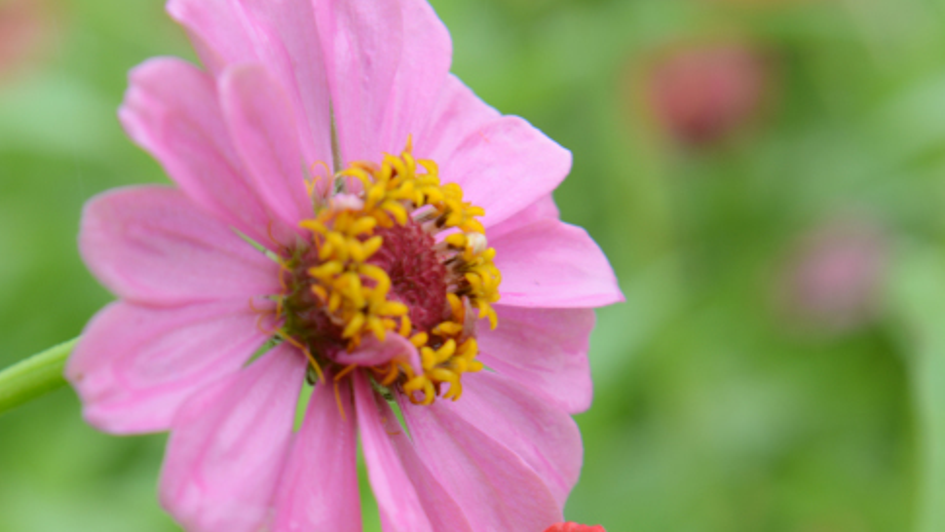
width of the yellow disc florets at <392, 277>? (Unit: cm)
1.7

Give me the direct distance from the pink zinnia flower at <340, 299> to the yellow disc florets at <392, 277>. (Unit: cm)
0.6

Give the depth of the pink zinnia flower at <340, 299> relative to the camera. (Unit: cm)
19.6

